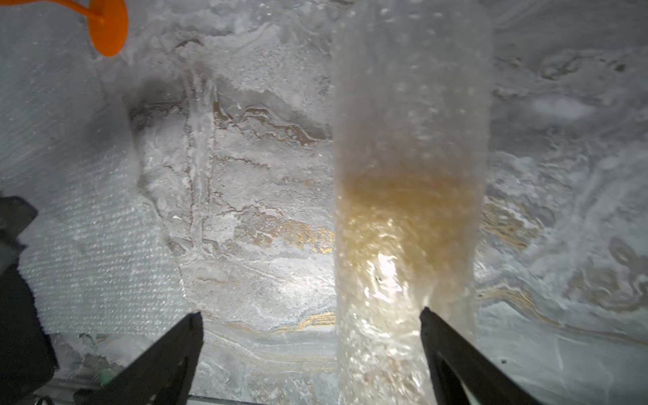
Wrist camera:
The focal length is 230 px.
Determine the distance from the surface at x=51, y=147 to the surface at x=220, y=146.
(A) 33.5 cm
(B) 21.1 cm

(A) 33.5 cm

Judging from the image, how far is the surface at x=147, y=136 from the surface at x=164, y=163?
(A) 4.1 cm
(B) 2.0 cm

(A) 4.1 cm

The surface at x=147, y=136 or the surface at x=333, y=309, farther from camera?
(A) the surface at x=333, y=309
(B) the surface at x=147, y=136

(B) the surface at x=147, y=136

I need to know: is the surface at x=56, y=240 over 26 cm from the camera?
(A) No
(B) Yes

(B) Yes

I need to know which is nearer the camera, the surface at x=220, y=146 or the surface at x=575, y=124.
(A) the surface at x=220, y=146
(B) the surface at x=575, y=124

(B) the surface at x=575, y=124

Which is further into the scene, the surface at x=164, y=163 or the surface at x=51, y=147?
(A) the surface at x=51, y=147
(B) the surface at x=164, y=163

(A) the surface at x=51, y=147

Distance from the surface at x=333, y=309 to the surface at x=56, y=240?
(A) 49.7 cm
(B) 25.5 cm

(A) 49.7 cm

